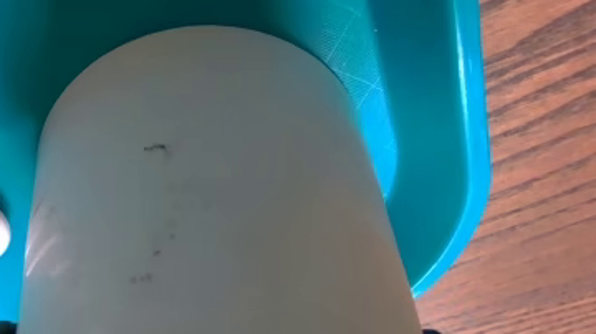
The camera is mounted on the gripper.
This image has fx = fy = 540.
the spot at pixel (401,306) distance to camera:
9cm
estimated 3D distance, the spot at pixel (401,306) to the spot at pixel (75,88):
7cm
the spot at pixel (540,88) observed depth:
13cm
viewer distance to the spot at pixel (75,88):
10cm
